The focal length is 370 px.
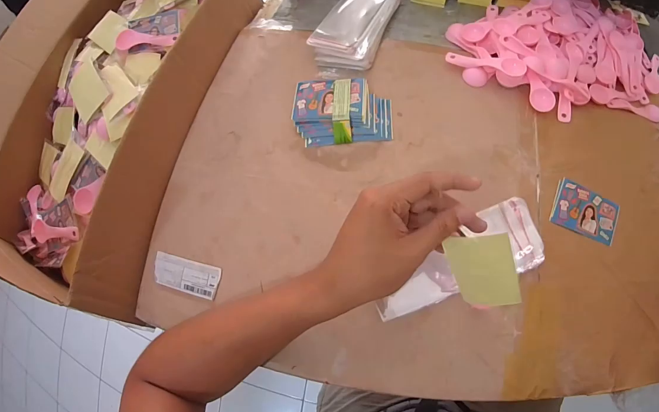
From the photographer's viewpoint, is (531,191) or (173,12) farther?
(173,12)

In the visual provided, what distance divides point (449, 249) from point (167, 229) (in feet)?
1.111

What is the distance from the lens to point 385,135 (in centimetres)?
43.0

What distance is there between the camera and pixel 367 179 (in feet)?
1.382

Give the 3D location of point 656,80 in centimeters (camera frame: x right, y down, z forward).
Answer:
(53.5, -19.6, 39.5)

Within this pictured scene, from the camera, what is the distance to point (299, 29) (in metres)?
0.520

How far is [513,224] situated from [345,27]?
0.351 m

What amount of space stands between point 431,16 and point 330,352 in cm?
50.5

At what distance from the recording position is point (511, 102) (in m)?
0.425

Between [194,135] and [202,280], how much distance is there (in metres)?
0.192

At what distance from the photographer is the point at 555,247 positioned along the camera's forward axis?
1.168 ft

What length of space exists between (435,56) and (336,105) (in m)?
0.168

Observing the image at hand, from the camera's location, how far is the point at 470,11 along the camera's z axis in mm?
504

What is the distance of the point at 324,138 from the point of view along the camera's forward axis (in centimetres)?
43.7

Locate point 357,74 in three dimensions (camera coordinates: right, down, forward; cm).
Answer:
(3.4, -17.4, 46.2)

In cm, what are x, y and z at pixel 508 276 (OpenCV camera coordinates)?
(15.3, 6.7, 28.9)

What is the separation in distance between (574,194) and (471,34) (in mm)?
276

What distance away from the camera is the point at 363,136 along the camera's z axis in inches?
16.97

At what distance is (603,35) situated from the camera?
0.405 m
